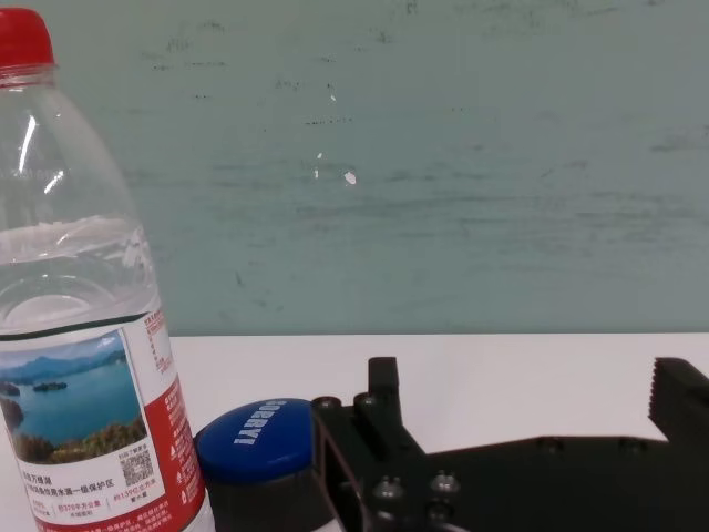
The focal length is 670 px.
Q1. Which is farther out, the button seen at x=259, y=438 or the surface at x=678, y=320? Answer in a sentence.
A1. Between the button seen at x=259, y=438 and the surface at x=678, y=320, the one lying at greater depth is the surface at x=678, y=320.

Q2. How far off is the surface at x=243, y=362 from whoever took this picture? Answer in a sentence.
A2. Relative to the camera, the surface at x=243, y=362 sits at a depth of 51.2 centimeters.

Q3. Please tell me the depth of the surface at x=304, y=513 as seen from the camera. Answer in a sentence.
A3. The camera is separated from the surface at x=304, y=513 by 30.1 centimeters.

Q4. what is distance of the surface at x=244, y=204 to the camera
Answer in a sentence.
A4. The z-distance from the camera to the surface at x=244, y=204 is 52.9 centimeters.

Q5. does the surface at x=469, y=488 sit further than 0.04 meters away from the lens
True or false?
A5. True

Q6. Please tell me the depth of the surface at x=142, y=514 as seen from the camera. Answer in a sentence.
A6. Seen from the camera, the surface at x=142, y=514 lies at a depth of 24.3 centimeters.

